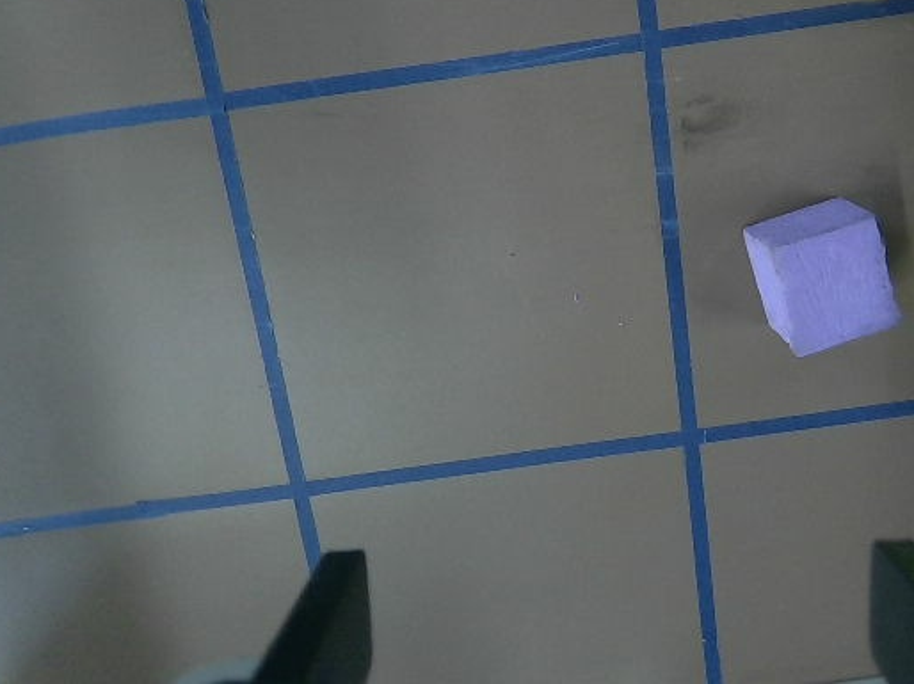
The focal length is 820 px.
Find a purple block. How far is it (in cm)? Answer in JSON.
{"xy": [818, 258], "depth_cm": 42.1}
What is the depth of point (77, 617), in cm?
52.9
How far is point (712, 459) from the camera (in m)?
0.513
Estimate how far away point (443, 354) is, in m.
0.494
